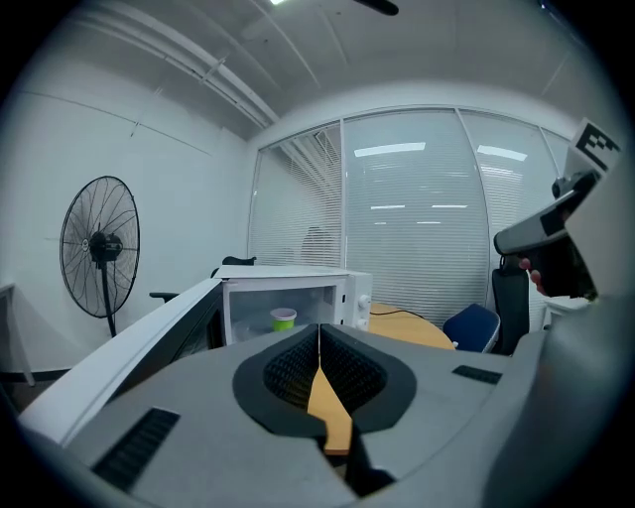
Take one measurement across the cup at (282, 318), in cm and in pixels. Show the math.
True size ≈ 6.8 cm
Endpoints: (272, 320), (296, 316)
Apparent size = √((296 - 272)² + (320 - 316)²) = 24 px
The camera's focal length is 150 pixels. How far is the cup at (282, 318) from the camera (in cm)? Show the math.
Depth = focal length × true size / apparent size = 150 × 6.8 / 24 = 42.5 cm
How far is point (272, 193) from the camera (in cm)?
158.7
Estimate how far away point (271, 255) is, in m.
1.532
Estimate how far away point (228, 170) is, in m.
1.597
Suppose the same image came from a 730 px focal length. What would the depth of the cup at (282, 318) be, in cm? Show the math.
Depth = focal length × true size / apparent size = 730 × 6.8 / 24 = 206.8 cm
